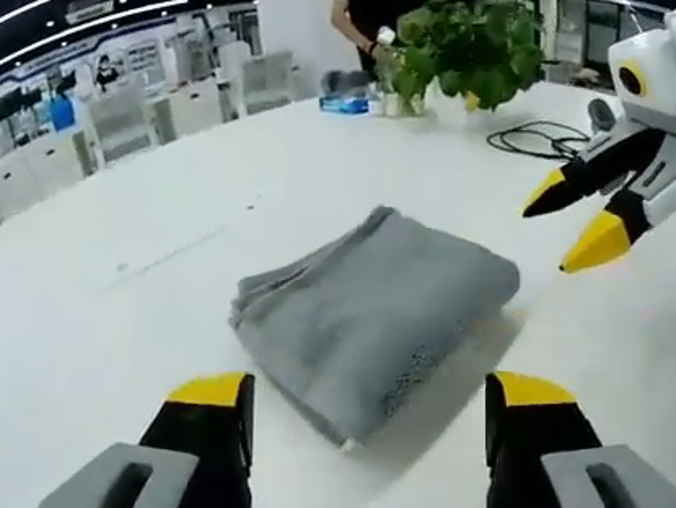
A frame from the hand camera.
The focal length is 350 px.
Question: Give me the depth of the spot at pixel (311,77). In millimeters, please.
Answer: 2932 mm

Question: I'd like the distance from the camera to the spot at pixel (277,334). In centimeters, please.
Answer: 24.2 cm

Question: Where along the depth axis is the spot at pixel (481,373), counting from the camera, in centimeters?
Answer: 22.4 cm

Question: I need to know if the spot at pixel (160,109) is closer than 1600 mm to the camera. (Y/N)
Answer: N

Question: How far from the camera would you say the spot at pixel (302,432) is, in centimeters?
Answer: 20.9 cm

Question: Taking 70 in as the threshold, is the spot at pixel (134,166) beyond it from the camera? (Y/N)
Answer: N

